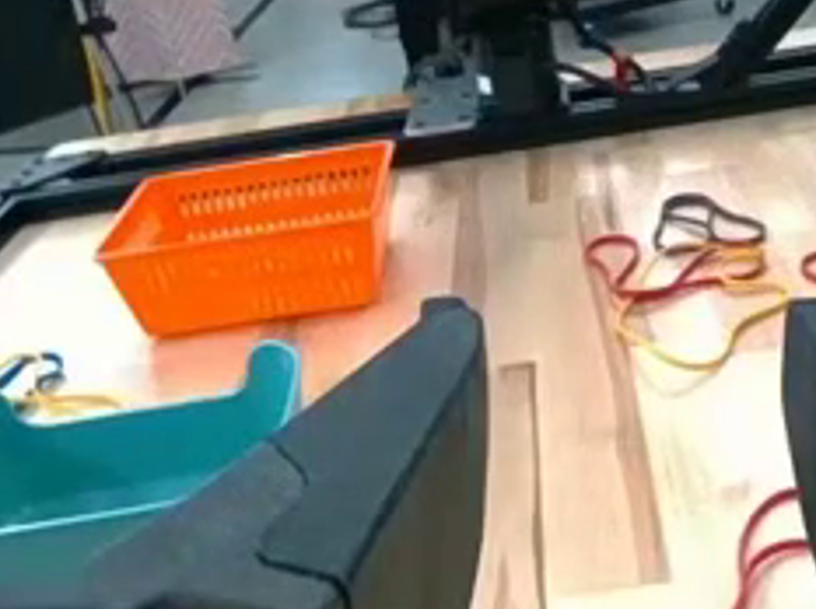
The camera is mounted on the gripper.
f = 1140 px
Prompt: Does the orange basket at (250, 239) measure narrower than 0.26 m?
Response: Yep

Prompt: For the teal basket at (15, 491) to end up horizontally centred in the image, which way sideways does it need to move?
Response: right

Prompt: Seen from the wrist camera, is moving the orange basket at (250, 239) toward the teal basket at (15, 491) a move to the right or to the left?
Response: left

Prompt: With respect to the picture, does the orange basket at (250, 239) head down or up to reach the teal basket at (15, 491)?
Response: down

